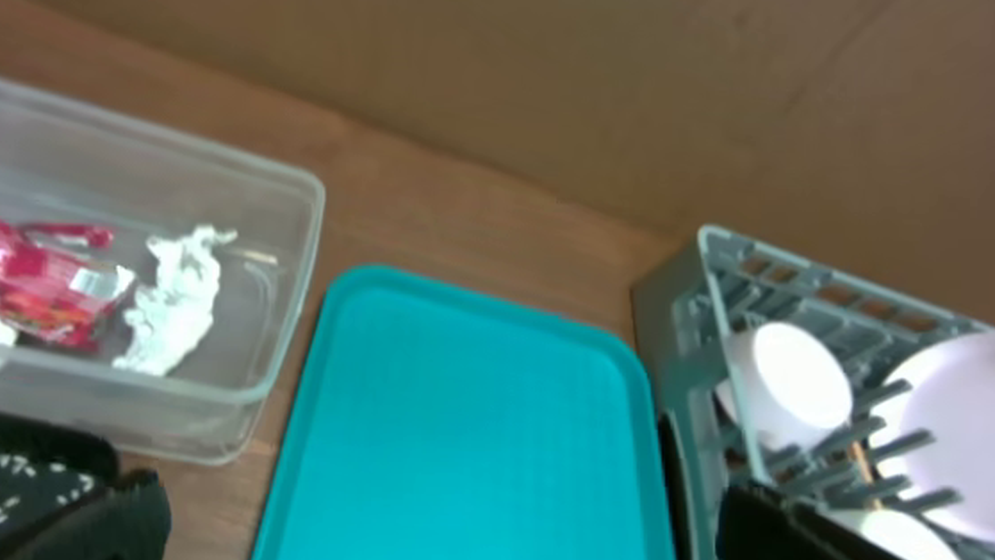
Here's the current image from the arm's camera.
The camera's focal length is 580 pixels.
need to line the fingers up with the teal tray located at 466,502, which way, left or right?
My answer: right.

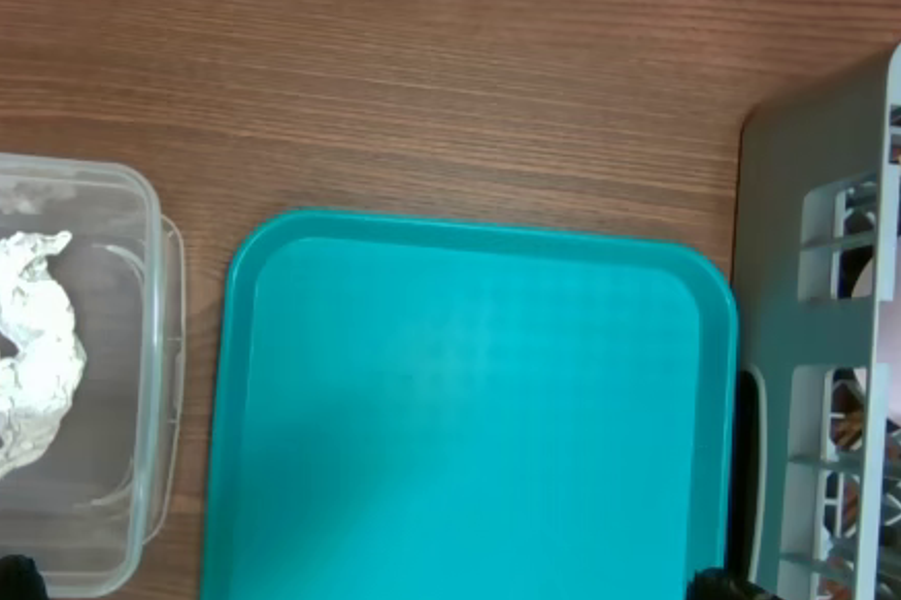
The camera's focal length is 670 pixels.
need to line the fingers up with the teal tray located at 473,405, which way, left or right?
My answer: right.

